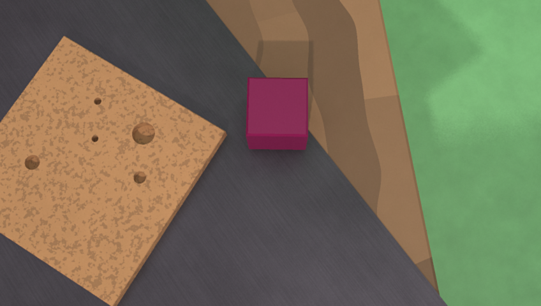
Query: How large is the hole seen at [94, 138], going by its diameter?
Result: Approx. 4 mm.
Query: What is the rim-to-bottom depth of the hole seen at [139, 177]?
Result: Approx. 5 mm.
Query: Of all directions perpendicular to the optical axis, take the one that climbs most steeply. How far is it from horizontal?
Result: Approx. 13°.
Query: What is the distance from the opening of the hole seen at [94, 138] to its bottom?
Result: Approx. 7 mm.
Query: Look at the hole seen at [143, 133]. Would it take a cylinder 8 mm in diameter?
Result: Yes.
